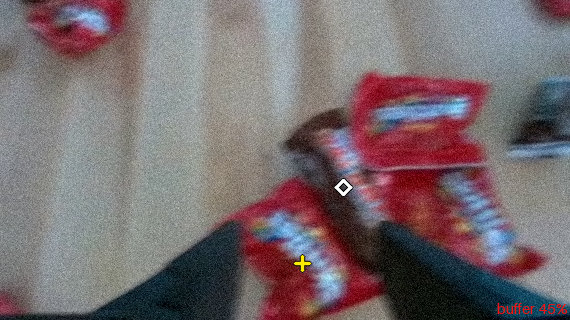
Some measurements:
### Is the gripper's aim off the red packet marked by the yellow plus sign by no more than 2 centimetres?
no

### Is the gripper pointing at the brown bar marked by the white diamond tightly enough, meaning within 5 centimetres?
yes

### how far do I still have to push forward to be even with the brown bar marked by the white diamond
7.8 centimetres

